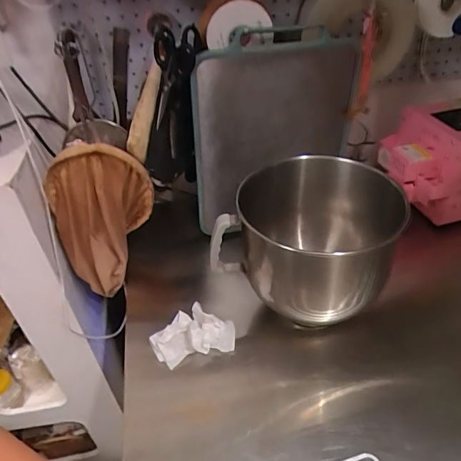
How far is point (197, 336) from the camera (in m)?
0.63
